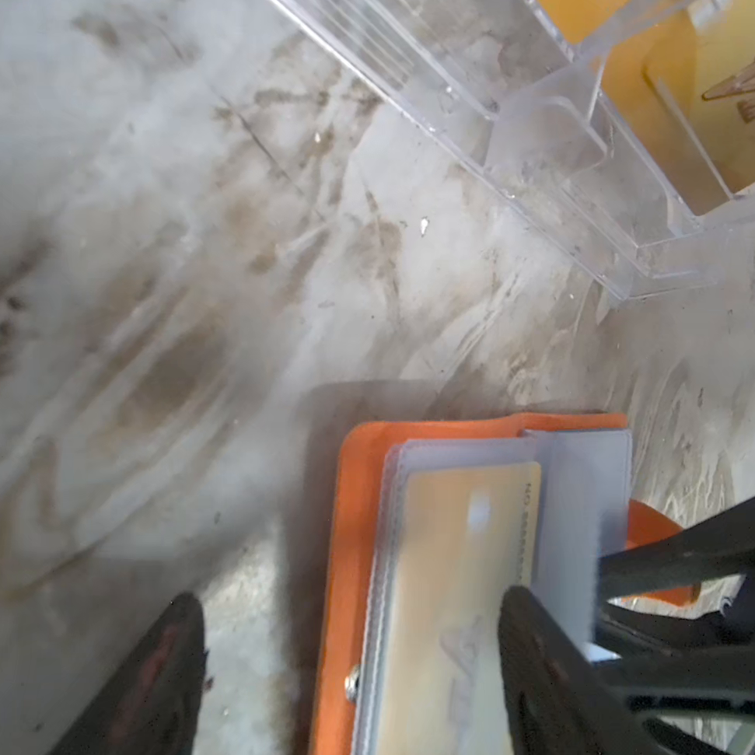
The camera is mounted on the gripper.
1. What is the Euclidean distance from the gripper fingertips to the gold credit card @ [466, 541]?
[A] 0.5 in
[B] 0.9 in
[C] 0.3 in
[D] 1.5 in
D
